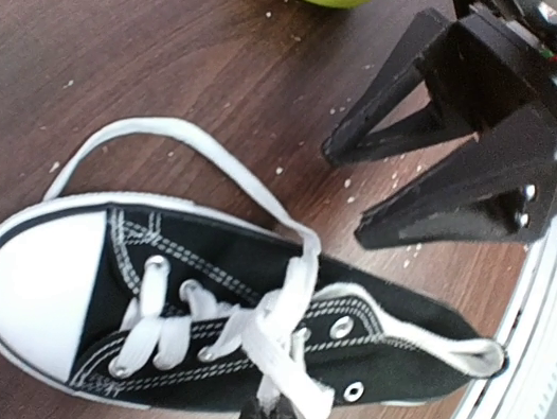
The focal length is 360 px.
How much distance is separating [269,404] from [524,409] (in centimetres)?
28.3

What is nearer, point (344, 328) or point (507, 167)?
point (507, 167)

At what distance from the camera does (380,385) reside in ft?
0.484

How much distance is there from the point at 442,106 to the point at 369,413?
170mm

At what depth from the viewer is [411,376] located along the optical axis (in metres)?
0.155

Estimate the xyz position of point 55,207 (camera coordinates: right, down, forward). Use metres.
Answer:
(-0.088, -0.002, 0.122)

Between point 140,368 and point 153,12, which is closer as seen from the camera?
point 140,368

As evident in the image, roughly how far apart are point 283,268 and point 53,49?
6.87 inches

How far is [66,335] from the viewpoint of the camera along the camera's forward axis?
10.7 cm

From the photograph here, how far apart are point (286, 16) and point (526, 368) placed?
33.2 cm

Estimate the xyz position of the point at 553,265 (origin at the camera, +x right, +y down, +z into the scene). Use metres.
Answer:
(0.261, 0.049, 0.267)

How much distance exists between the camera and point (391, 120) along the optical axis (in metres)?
0.218

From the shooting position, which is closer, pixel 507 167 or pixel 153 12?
pixel 507 167

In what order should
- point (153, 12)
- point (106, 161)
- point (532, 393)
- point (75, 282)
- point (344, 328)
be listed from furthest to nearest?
1. point (532, 393)
2. point (153, 12)
3. point (106, 161)
4. point (344, 328)
5. point (75, 282)

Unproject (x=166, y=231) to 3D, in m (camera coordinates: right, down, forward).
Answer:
(-0.044, 0.009, 0.137)

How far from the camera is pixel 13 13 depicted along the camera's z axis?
0.155 m

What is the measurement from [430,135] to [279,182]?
0.082m

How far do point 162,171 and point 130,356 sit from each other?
93 mm

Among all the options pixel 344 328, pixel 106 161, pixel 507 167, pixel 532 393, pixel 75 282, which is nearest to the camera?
pixel 507 167

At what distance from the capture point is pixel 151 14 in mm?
185

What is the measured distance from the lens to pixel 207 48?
7.55 inches

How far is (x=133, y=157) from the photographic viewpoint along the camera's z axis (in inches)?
6.55

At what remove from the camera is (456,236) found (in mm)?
128
